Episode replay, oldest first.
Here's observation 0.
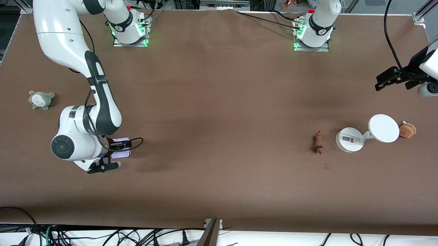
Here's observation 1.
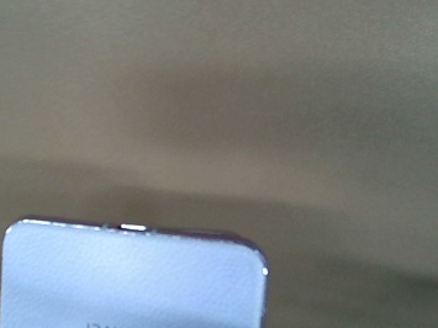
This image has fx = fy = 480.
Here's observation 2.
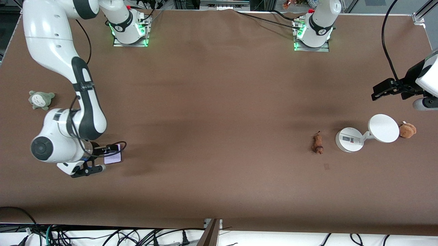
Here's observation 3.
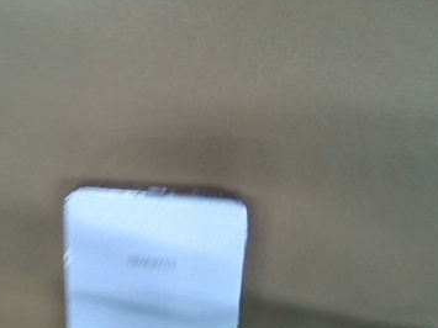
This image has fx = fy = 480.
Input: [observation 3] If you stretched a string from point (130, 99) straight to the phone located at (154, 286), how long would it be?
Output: Approx. 3.1 in
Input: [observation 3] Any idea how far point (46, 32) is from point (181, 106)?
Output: Approx. 2.4 in
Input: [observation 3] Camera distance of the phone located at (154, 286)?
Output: Approx. 7.7 in
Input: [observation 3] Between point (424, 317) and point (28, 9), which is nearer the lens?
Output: Point (28, 9)
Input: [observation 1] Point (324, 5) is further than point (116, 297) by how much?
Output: Approx. 2.3 in
